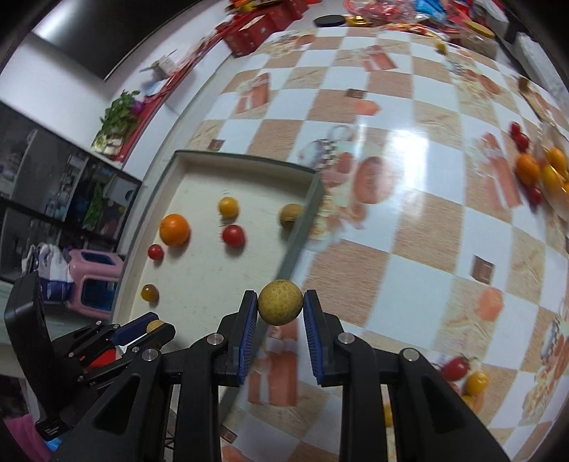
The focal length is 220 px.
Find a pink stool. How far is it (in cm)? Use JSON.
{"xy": [95, 272], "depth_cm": 82.8}
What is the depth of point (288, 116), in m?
0.247
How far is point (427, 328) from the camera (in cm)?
13.8
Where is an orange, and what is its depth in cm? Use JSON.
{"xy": [174, 228], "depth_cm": 22.2}
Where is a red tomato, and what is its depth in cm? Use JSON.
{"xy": [234, 235], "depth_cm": 20.2}
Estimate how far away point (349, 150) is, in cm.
20.3
